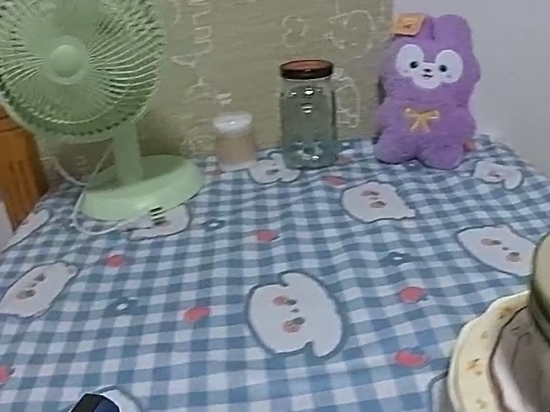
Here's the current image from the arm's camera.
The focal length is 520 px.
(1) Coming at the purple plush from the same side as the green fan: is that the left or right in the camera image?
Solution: left
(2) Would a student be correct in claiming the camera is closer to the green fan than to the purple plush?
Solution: yes
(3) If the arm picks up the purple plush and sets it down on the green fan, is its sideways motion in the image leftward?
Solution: yes
